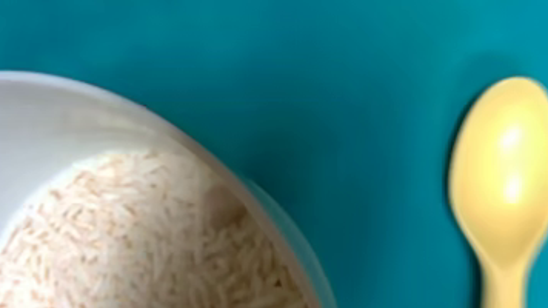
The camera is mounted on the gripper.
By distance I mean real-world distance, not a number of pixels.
How far do you reckon the point at x=256, y=147 is from the point at x=544, y=237? A rough figure will do.
Answer:
0.10 m
What's the depth to the point at x=430, y=125? A rough figure will do.
Answer:
0.15 m
Which lies at the greater depth: the point at x=57, y=145 or the point at x=544, y=237?
Answer:
The point at x=544, y=237
Find out if the point at x=345, y=157 is farther than 0.29 m from the camera
True or false?
Answer:
False
Which is closest to the camera between the point at x=82, y=19 and the point at x=531, y=66?
Answer:
The point at x=531, y=66
